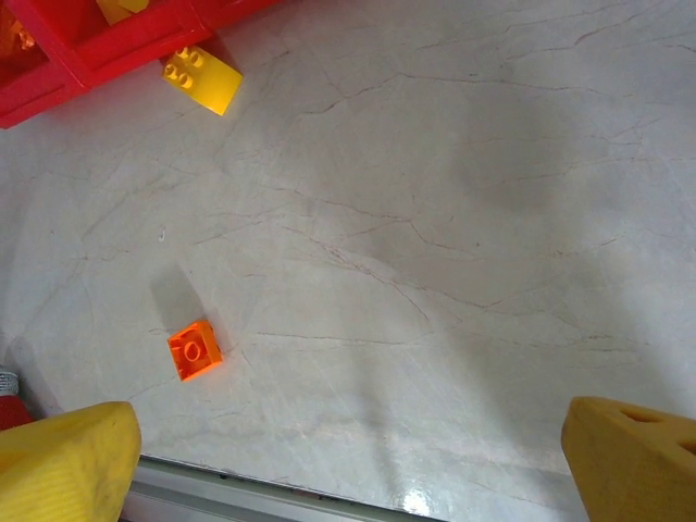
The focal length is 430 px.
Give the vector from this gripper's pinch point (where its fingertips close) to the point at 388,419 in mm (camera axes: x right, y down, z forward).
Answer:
(24, 53, 146)

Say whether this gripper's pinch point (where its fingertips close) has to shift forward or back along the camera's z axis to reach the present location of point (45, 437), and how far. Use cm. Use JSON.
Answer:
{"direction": "back", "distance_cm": 2.0}

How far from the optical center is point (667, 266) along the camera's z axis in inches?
7.45

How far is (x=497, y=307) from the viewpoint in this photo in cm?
21.9

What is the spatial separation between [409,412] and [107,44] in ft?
1.039

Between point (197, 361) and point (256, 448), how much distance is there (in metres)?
0.069

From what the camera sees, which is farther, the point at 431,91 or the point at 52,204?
the point at 52,204

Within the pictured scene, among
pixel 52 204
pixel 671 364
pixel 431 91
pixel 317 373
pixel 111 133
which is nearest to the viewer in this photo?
pixel 671 364

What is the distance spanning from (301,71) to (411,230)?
13.0 cm

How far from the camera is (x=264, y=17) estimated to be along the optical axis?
0.291 m

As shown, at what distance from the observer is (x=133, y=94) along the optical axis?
0.344m

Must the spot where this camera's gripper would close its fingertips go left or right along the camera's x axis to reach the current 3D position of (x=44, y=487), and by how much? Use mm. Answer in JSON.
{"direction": "left", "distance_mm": 48}

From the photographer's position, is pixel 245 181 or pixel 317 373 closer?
pixel 317 373

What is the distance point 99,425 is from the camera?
0.080 meters

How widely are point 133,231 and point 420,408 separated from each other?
0.254 metres

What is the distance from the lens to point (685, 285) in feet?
0.610

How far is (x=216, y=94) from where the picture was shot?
0.293 meters

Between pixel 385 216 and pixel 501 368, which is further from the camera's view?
pixel 385 216

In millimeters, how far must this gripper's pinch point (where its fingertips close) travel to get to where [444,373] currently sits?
147

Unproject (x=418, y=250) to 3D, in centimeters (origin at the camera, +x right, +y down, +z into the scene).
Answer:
(4.2, -0.7, 23.7)

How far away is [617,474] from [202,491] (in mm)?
288

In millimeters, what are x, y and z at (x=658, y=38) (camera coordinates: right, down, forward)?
(145, -103, 195)

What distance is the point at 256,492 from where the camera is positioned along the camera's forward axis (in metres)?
0.275

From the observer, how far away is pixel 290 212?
274mm

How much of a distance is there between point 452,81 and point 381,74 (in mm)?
44

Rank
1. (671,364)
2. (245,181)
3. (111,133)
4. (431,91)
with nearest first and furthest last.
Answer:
(671,364) → (431,91) → (245,181) → (111,133)

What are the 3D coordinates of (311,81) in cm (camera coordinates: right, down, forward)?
(-2.0, -11.6, 27.3)
